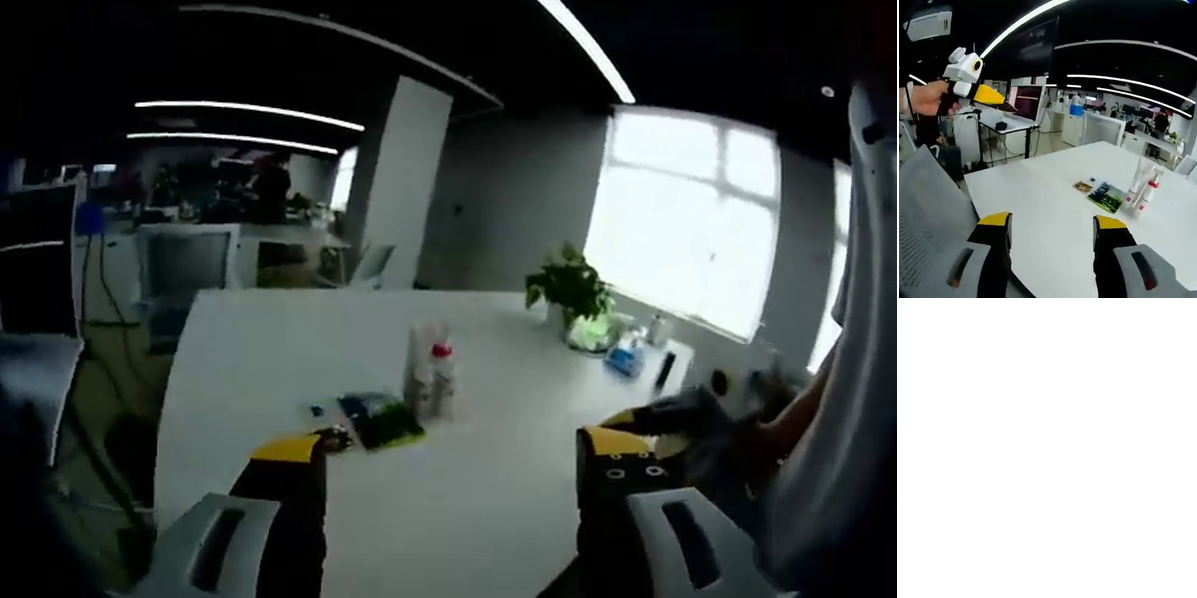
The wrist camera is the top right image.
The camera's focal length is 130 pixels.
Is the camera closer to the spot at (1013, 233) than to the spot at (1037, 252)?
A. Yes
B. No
B. No
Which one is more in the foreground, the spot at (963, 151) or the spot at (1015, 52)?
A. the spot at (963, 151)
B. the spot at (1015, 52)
B. the spot at (1015, 52)
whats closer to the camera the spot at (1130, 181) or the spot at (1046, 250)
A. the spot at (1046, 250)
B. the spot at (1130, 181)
A. the spot at (1046, 250)
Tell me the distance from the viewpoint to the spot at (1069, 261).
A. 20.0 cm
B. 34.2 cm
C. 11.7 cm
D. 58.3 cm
A. 20.0 cm
